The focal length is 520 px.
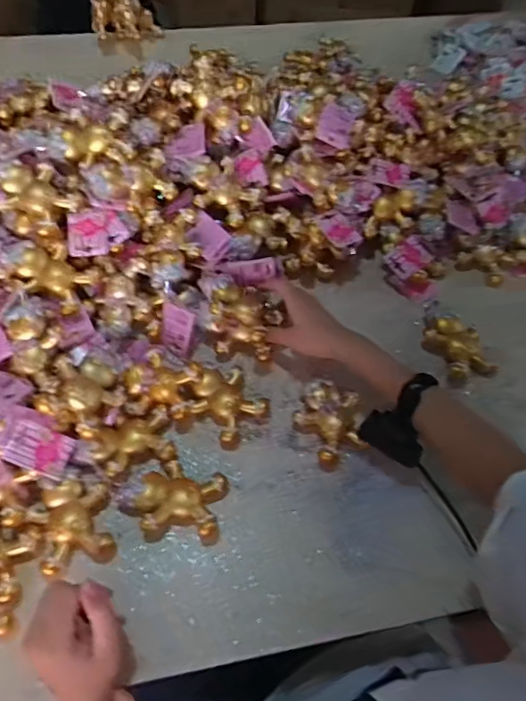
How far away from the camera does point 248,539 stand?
57.0 cm

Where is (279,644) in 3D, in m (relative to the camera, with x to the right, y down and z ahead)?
(0.017, 0.294, 0.520)

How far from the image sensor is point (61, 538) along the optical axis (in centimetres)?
52.4

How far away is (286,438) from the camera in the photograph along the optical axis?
616mm

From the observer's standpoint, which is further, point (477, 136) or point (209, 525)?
point (477, 136)

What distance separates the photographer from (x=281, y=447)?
611mm

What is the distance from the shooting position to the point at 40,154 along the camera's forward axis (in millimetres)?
652

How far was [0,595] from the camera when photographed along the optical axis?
19.45 inches

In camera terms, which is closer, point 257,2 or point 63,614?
point 63,614

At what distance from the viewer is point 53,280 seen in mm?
615

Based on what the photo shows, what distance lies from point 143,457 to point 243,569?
16.4 centimetres

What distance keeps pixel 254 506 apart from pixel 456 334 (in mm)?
347

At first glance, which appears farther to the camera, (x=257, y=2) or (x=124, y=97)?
(x=257, y=2)

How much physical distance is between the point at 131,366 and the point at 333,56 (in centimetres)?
78.6

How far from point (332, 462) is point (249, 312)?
203mm

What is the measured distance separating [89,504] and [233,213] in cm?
41.2

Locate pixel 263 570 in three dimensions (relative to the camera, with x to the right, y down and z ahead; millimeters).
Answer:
(0, 237, 560)

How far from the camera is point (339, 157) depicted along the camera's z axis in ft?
2.40

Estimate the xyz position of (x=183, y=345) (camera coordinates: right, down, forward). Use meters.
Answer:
(-0.101, -0.006, 0.655)

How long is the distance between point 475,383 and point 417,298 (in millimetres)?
137

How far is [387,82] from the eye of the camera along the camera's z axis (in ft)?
2.77

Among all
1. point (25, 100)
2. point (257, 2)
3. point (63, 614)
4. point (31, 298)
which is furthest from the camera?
point (257, 2)

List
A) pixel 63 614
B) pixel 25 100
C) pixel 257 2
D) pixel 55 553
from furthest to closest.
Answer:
1. pixel 257 2
2. pixel 25 100
3. pixel 55 553
4. pixel 63 614
